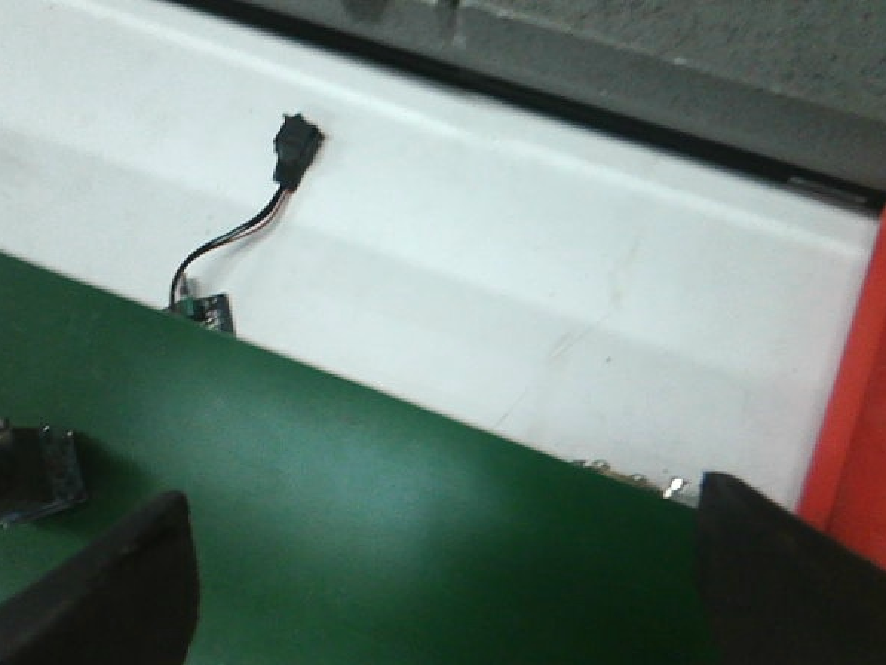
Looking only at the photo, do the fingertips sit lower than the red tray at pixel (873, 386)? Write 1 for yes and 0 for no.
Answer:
1
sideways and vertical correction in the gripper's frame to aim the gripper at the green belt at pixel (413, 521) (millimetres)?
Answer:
left 14; down 103
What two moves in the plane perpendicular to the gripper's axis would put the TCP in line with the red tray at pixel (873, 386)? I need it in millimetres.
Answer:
right 203; down 74
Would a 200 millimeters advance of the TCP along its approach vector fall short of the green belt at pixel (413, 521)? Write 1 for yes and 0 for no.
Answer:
0
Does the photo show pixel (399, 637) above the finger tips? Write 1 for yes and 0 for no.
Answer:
0
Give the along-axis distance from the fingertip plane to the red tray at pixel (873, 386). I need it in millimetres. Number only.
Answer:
225
